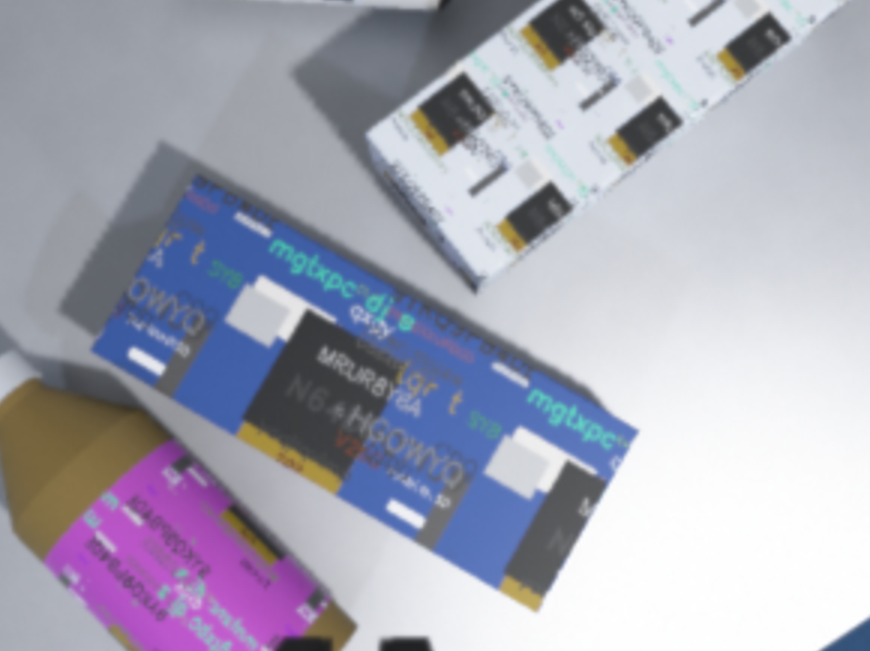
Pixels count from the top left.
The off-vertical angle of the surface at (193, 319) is 90 degrees.
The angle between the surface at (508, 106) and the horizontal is 0 degrees.
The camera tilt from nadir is 3 degrees.
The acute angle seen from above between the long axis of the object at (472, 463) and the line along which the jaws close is 30 degrees.
